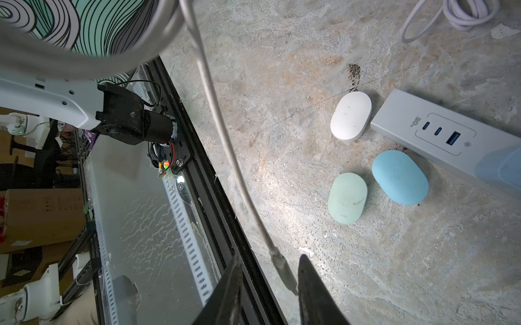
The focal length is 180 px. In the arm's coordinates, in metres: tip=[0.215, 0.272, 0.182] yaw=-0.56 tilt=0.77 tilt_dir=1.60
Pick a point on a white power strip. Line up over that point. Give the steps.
White power strip: pixel (471, 148)
Going straight down, the gripper lands at: (328, 219)
Error right in the image ~ 0.137 m
Error up in the image ~ 0.074 m
Image right, in the arm's axes = (cos(yaw), sin(yaw)) = (cos(-0.56), sin(-0.56)) = (0.847, -0.531)
Image up, in the arm's axes = (-sin(yaw), cos(yaw)) = (0.531, 0.847)
Move = error right * image right + error up * image up = 0.137 * (0.847, -0.531) + 0.074 * (0.531, 0.847) = (0.155, -0.010) m
New position = tip + move = (0.215, 0.272) + (0.155, -0.010) = (0.370, 0.262) m
Distance to move = sqrt(0.155**2 + (-0.010)**2) = 0.155 m
Lined up before moving (within 0.02 m)? 0.155 >= 0.02, so no
